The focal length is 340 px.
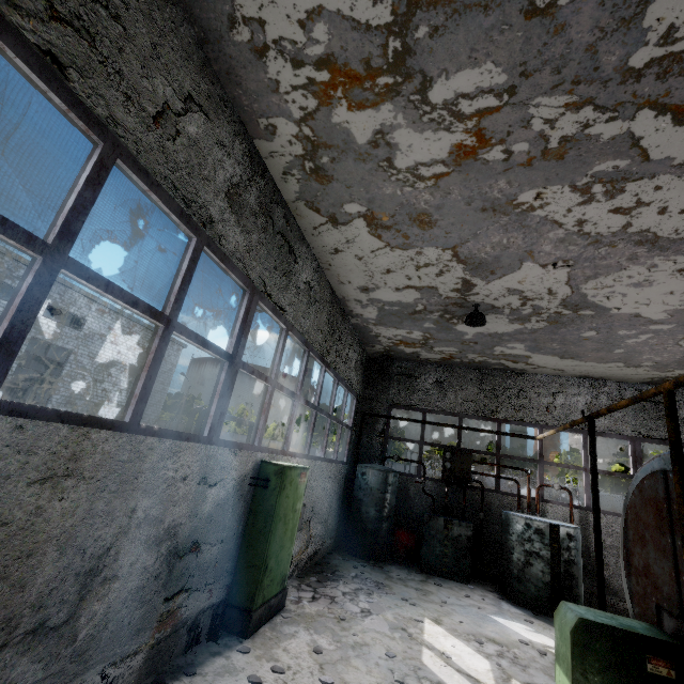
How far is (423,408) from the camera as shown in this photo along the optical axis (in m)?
13.0

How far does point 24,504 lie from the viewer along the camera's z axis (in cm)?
261

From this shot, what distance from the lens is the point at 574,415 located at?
1166 centimetres

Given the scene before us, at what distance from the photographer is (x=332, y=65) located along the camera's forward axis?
3908mm

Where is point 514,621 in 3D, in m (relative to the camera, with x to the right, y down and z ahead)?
(3.93, 6.37, 7.80)

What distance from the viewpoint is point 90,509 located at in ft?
10.2

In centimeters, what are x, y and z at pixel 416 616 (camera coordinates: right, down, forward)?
(154, 567, 707)

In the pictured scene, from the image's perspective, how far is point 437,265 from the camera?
7.22 metres

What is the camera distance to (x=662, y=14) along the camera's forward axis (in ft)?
9.95

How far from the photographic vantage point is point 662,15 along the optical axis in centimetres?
304

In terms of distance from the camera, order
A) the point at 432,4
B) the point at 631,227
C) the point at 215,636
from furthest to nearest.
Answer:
the point at 631,227, the point at 215,636, the point at 432,4

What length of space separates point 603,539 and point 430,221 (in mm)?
11111

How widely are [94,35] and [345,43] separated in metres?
2.35

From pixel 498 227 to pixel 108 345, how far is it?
31457 mm

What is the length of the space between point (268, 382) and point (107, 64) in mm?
4555

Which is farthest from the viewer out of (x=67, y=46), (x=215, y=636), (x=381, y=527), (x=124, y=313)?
(x=124, y=313)

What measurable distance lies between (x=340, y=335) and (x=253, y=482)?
5076 millimetres

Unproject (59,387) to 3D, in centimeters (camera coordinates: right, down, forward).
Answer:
(-2056, 330, 2488)

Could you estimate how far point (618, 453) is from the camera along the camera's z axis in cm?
3569

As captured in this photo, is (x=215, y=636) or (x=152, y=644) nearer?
(x=152, y=644)

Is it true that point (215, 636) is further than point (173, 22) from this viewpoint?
Yes

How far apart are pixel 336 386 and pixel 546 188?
7033 millimetres

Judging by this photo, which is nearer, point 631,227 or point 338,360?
point 631,227
